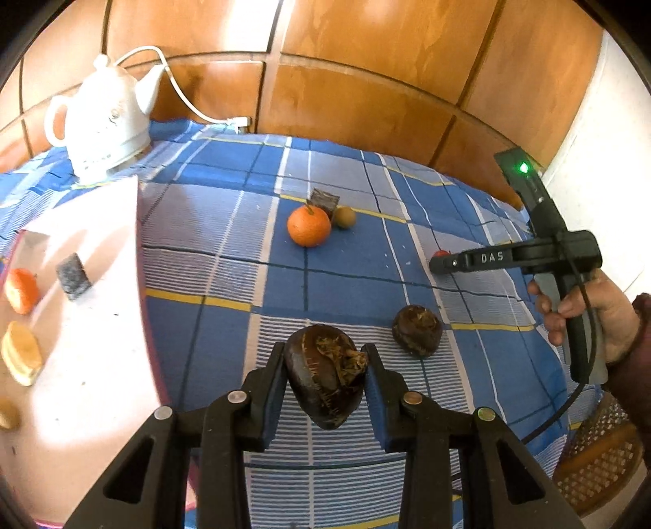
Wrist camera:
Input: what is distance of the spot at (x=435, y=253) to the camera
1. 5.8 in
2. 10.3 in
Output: 2
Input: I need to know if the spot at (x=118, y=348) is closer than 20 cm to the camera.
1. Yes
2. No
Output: 1
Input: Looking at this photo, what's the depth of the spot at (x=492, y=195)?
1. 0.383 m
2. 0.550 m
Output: 2
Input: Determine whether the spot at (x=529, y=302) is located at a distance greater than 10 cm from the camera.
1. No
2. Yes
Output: 2
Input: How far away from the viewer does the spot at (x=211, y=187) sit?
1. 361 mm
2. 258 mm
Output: 2
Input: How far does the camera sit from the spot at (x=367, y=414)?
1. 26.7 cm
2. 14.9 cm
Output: 2
